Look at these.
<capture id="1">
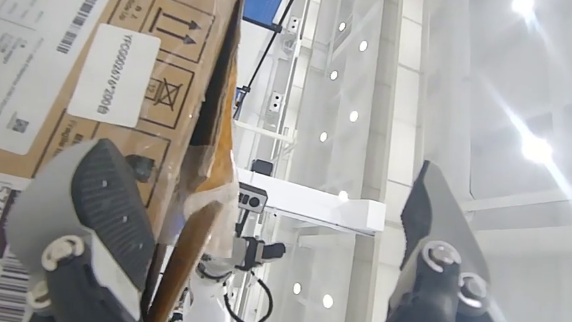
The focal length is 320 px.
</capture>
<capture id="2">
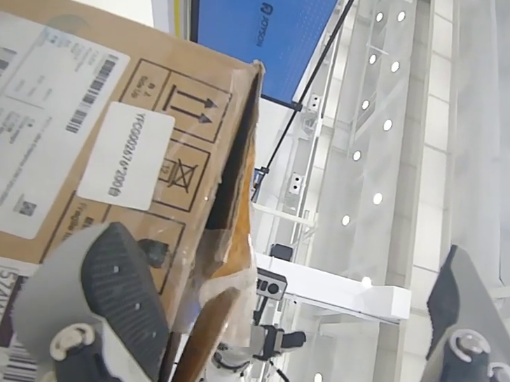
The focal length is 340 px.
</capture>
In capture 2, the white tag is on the left.
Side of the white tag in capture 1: left.
